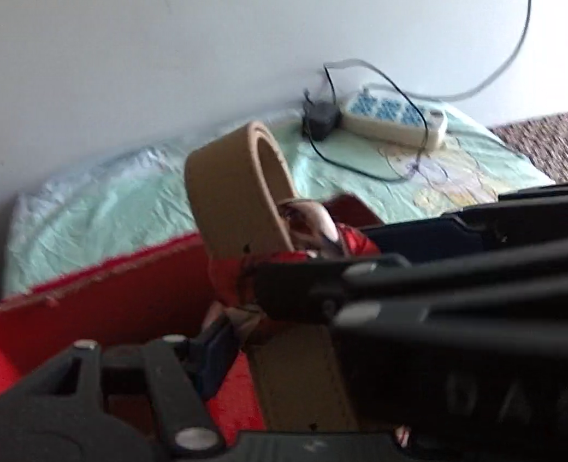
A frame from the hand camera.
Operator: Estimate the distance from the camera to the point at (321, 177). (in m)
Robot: Looks like 0.54 m.
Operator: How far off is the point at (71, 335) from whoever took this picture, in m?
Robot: Roughly 0.26 m.
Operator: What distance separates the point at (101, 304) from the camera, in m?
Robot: Close to 0.25 m.
